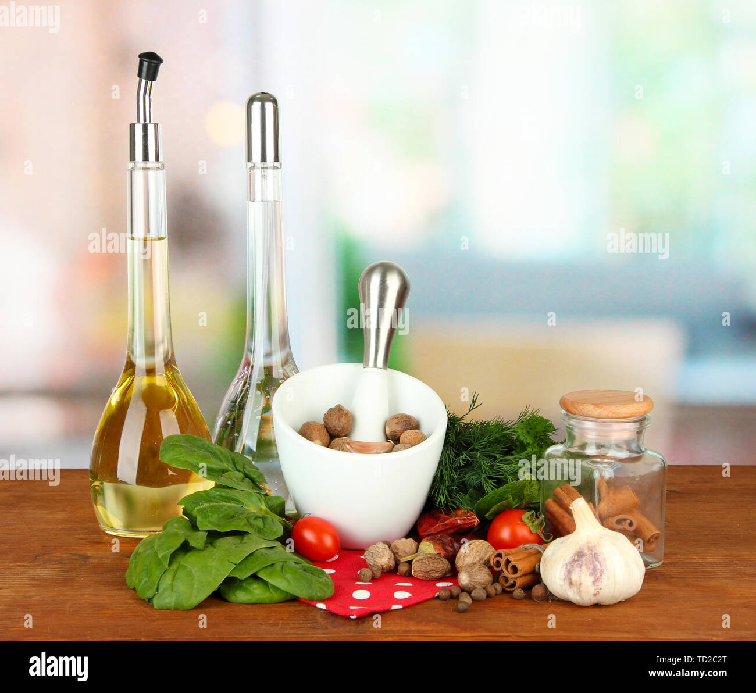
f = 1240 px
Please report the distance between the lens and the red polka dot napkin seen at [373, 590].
That's 0.673 meters.
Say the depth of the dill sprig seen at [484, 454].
It's 0.794 meters away.
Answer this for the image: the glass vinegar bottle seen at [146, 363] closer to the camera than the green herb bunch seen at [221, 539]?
no
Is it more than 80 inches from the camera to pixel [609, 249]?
no
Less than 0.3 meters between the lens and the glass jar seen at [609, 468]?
no
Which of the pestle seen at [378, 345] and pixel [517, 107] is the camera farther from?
Pixel [517, 107] lies farther out.
